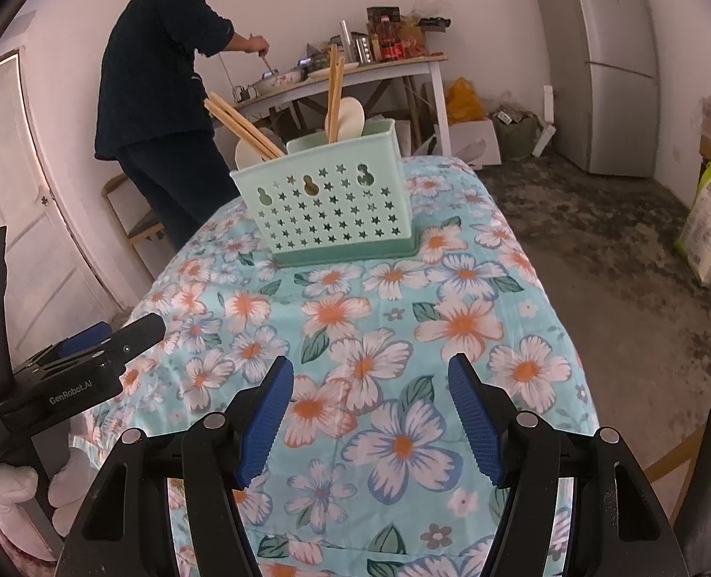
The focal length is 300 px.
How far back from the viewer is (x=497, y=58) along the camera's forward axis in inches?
54.85

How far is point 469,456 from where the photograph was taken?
0.152m

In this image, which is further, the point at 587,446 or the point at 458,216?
the point at 458,216

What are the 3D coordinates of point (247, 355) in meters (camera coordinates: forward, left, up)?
(0.262, 0.101, -0.062)

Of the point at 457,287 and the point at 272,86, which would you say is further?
the point at 272,86

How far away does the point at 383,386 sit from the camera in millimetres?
209

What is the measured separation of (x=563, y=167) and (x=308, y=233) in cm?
194.5

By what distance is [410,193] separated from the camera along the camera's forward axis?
411 millimetres

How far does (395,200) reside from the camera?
28.4 cm

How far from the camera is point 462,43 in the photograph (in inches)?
54.60

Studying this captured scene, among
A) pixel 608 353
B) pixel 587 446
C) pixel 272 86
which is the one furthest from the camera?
pixel 272 86

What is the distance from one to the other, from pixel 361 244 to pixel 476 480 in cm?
25.9

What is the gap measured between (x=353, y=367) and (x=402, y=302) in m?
0.076

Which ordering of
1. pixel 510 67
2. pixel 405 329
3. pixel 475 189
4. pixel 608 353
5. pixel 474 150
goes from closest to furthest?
pixel 405 329
pixel 475 189
pixel 608 353
pixel 474 150
pixel 510 67

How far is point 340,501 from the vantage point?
0.492ft

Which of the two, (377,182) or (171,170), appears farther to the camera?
(171,170)

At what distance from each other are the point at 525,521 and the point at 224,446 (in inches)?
2.86

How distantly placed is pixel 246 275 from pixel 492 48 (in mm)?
2135

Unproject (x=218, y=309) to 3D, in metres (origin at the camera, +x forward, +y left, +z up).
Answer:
(0.326, 0.161, -0.025)

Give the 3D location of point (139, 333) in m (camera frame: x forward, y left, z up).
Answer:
(0.138, 0.125, -0.026)

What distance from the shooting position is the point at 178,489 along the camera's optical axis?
164mm

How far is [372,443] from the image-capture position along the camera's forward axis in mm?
176

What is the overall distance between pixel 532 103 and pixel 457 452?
2.263 meters
